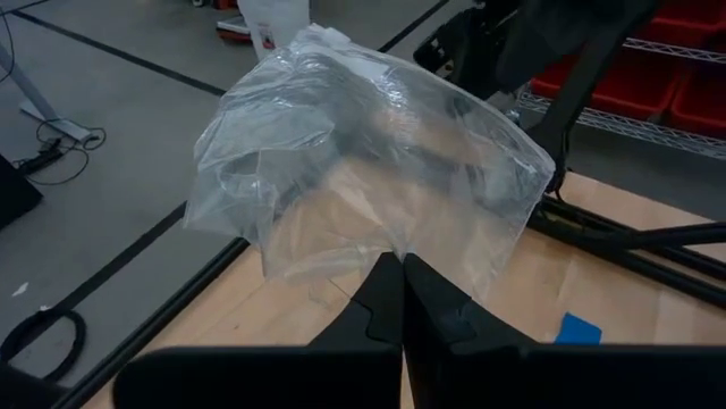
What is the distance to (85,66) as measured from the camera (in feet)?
9.08

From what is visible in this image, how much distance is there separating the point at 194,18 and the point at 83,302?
279.3 centimetres

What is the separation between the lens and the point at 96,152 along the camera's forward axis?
6.846 feet

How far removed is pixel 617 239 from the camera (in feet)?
1.90

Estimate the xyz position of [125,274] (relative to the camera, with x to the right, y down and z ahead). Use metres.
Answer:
(-1.015, 0.281, 1.540)

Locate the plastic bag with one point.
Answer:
(374, 170)

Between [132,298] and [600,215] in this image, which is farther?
[132,298]

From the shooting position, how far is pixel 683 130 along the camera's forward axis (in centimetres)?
158.7

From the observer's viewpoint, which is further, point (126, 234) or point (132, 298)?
point (126, 234)

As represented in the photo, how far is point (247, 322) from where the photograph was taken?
0.55 meters

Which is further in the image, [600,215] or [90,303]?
[90,303]

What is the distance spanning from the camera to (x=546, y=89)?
5.601 ft

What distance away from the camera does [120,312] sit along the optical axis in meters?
1.42

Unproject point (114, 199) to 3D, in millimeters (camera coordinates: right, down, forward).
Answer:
(-1266, -42, 1834)

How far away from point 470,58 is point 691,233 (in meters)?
0.49

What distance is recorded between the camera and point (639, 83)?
1.66 meters

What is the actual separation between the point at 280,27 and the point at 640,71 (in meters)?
1.88
